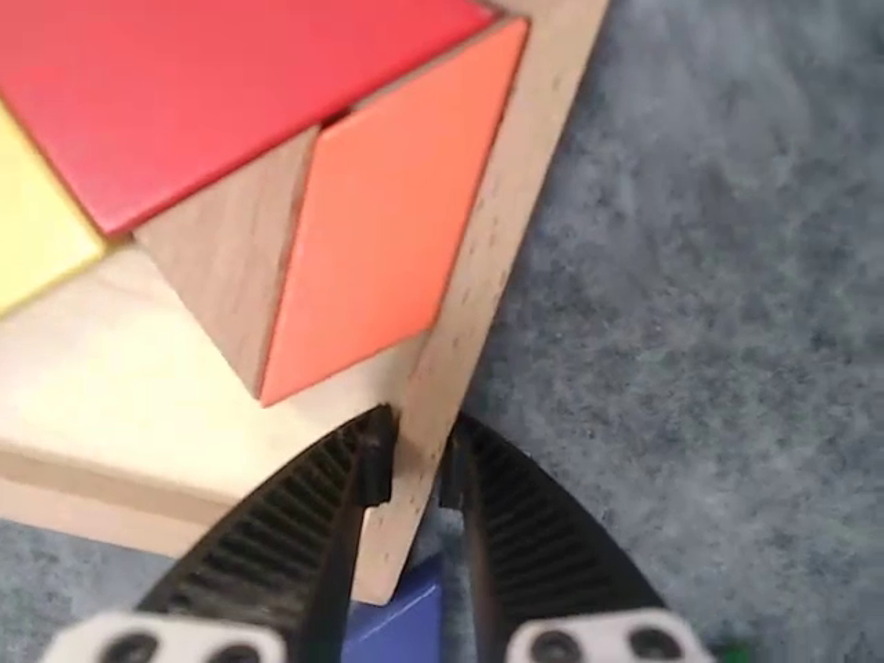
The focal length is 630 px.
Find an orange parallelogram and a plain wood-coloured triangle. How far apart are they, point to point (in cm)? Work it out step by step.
Orange parallelogram: pixel (387, 221), depth ≈ 9.6 cm
Plain wood-coloured triangle: pixel (227, 257), depth ≈ 9.8 cm
Difference across the image ≈ 2.6 cm
Depth difference = 9.8 - 9.6 = 0.2 cm
Distance = √(difference across the image² + depth difference²) = √(2.6² + 0.2²) = 2.6 cm
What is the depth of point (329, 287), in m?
0.100
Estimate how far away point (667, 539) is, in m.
0.129
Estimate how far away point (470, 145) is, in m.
0.093
